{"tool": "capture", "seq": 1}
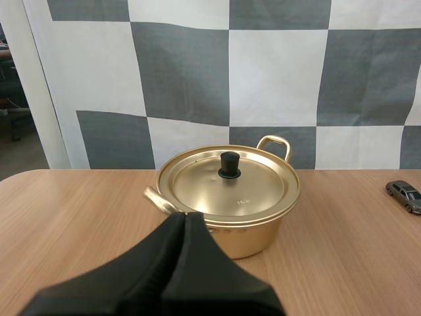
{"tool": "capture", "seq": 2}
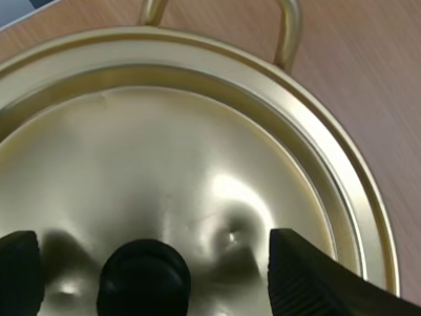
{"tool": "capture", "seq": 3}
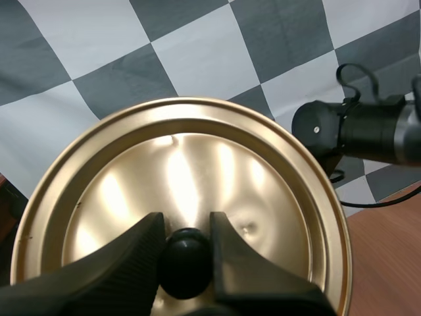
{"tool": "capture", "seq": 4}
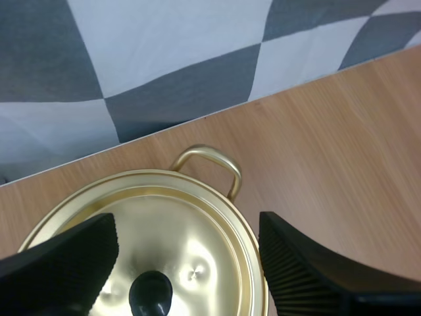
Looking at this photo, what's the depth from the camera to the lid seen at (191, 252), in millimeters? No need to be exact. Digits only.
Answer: 188
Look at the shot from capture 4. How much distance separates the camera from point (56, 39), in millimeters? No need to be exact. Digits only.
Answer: 148
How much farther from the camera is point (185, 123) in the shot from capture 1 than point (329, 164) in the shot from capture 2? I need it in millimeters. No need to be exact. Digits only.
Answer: 323
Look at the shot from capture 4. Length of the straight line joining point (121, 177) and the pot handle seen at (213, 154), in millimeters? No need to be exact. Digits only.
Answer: 69
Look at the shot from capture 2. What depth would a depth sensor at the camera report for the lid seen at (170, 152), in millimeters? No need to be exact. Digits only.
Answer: 141
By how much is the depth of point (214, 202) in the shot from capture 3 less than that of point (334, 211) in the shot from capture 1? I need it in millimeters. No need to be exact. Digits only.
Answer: 214
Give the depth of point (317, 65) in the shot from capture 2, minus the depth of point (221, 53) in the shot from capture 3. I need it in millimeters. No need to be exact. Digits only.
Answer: -265
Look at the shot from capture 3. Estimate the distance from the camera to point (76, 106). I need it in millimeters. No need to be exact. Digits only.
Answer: 481
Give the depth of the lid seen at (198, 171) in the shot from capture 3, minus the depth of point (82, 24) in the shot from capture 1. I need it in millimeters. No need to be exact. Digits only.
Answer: -278
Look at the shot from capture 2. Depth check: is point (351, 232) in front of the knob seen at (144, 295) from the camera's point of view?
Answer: No.
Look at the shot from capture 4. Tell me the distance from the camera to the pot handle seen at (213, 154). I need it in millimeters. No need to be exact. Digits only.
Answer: 187
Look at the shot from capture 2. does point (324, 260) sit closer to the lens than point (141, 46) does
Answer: Yes.
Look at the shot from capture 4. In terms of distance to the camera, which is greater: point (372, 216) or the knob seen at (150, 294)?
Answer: point (372, 216)
